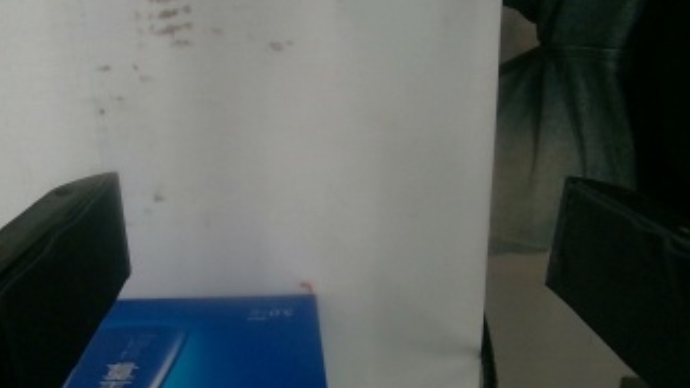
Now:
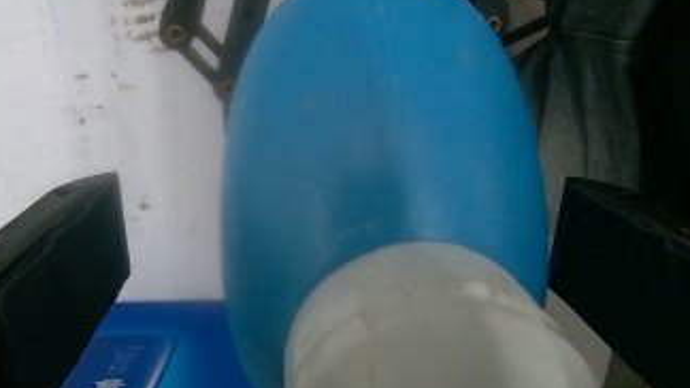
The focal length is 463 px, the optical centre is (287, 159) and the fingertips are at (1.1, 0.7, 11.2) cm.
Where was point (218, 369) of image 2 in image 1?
[233, 354]
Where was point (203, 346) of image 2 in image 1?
[217, 335]
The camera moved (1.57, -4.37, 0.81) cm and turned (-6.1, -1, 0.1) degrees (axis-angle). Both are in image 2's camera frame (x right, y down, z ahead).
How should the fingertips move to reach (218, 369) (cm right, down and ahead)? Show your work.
In image 1: (233, 354)
Lens distortion: small
Without the rotation = (233, 354) rotated by (6.1, 1, -0.1) degrees = (243, 298)
Parallax in y = 298 - 369 = -71 px
Pixels from centre = 298 - 159 = 139 px
Depth = (focal length * move down - pixels from centre * move ahead) / parallax = (463 * (-4.37) - 139 * 0.81) / (-71) = (-2023.31 - 112.59) / (-71) = -2135.9 / (-71) = 30.1 cm
Right of the camera = (x - centre x) * depth / focal length = (218 - 287) * 30.1 / 463 = -4.5 cm
Down from the camera = (y - centre y) * depth / focal length = (369 - 159) * 30.1 / 463 = 13.7 cm
From the fingertips = (right, down, depth) - fingertips = (-4.5, 13.7, 30.1) - (1.1, 0.7, 11.2) = (-5.6, 13.0, 18.9) cm
Would closing now pinch that exact spot? no
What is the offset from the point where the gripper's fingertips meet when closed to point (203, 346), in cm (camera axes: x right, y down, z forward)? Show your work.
In image 1: (217, 335)
Lens distortion: small
Without the rotation = (217, 335) rotated by (6.1, 1, -0.1) degrees = (228, 280)
Parallax in y = 280 - 346 = -66 px
Pixels from centre = 280 - 159 = 121 px
Depth = (focal length * move down - pixels from centre * move ahead) / parallax = (463 * (-4.37) - 121 * 0.81) / (-66) = (-2023.31 - 98.01) / (-66) = -2121.32 / (-66) = 32.1 cm
Right of the camera = (x - centre x) * depth / focal length = (203 - 287) * 32.1 / 463 = -5.8 cm
Down from the camera = (y - centre y) * depth / focal length = (346 - 159) * 32.1 / 463 = 13.0 cm
From the fingertips = (right, down, depth) - fingertips = (-5.8, 13.0, 32.1) - (1.1, 0.7, 11.2) = (-6.9, 12.3, 20.9) cm
Would closing now pinch that exact spot? no
